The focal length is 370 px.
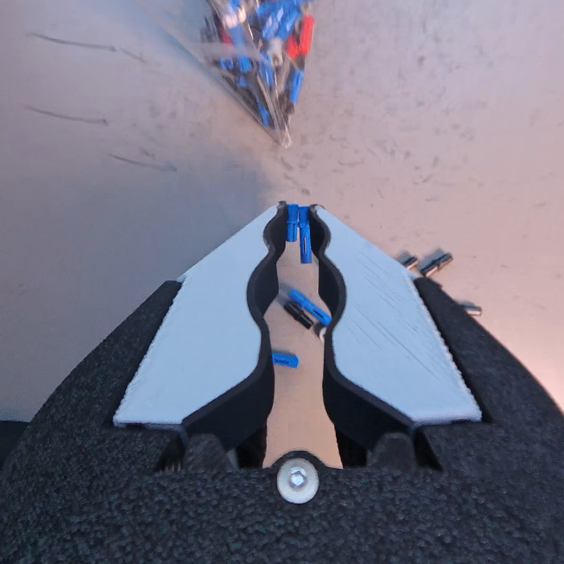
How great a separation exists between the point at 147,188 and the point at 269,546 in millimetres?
163

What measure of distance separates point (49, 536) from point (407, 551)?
0.047 metres

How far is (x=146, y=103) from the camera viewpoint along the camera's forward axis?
0.572 ft

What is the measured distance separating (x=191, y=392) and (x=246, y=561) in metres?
0.029

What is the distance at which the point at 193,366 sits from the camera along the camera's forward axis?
2.99 inches

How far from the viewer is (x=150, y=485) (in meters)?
0.056

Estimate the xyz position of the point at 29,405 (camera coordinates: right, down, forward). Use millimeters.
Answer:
(-115, 54, 182)

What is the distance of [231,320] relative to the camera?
8.6 centimetres

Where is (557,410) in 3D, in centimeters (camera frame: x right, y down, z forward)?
(4.9, 2.2, 6.5)

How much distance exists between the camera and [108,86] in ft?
0.573

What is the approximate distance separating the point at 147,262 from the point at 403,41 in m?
0.167

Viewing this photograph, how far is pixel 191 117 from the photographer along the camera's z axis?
0.174 metres

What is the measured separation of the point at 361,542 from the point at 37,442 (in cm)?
5.3

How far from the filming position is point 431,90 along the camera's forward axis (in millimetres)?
169

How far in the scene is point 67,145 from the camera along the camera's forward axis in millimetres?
177

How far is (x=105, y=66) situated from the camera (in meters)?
0.174

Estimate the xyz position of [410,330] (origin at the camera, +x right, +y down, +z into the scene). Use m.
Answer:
(0.029, 0.010, 0.081)
